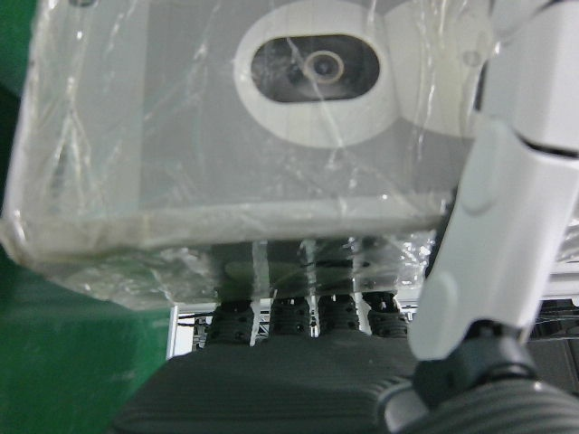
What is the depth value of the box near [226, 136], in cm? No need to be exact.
about 10 cm

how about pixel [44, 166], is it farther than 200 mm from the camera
nope

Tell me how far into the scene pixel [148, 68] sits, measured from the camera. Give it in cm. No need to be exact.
about 11 cm

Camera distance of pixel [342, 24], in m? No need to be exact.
about 0.11 m

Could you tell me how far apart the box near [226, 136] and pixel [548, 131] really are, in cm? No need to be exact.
about 7 cm

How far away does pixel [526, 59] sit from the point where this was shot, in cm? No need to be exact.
about 7 cm

